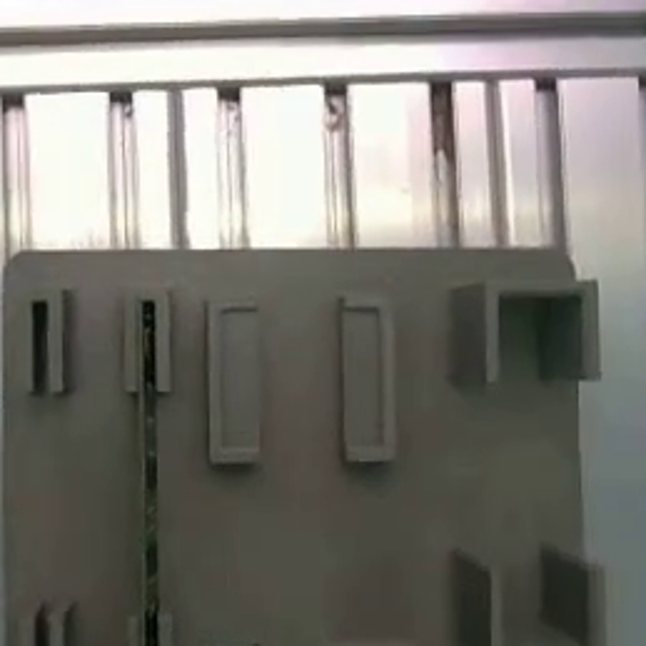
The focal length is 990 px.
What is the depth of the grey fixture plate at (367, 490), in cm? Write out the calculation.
Real size ≈ 20.6 cm
Opposite edges: (5, 514), (579, 509)
Apparent size = √((579 − 5)² + (514 − 509)²) = 574 px
Depth = focal length × real size / apparent size = 990 × 20.6 / 574 = 35.5 cm
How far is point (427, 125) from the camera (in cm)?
36.7
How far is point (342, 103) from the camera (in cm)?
37.2
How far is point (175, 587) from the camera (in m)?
0.350
